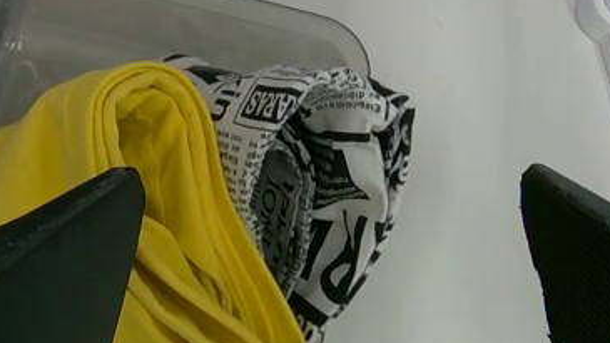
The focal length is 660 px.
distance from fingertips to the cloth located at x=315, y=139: 21.6 cm.
